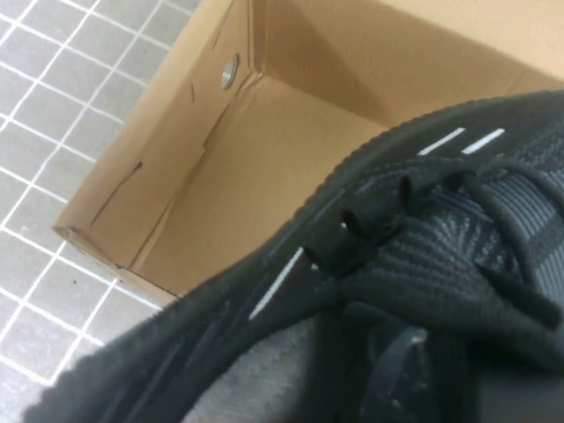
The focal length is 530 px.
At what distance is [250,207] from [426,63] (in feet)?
0.53

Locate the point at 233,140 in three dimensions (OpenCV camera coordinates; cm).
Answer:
(-3.3, -6.2, 42.8)

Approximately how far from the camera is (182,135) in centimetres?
36.3

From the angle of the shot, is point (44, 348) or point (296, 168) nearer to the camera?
point (44, 348)

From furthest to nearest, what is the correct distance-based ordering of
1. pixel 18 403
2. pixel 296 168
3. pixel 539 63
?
1. pixel 296 168
2. pixel 18 403
3. pixel 539 63

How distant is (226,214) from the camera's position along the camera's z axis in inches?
16.04

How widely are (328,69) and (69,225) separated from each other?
227 mm

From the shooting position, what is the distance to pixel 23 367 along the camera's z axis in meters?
0.37

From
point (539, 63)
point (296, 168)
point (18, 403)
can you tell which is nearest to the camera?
point (539, 63)

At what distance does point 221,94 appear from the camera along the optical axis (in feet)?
1.35

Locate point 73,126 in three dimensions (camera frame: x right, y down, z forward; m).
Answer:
(-0.163, -0.074, 0.433)

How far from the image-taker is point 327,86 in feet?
1.39

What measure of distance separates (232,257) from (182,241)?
4.0cm

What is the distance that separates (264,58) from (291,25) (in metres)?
0.06

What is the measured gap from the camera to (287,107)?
0.44 meters

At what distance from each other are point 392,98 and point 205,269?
18.9cm

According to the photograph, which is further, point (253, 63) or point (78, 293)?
point (253, 63)

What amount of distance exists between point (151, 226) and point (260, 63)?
0.528 feet

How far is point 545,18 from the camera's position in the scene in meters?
0.34

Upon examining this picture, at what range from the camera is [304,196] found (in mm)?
414

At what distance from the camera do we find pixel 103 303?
0.39 metres

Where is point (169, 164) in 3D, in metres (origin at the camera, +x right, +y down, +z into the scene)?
(-0.072, -0.036, 0.363)

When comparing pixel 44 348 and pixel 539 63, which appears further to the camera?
pixel 44 348
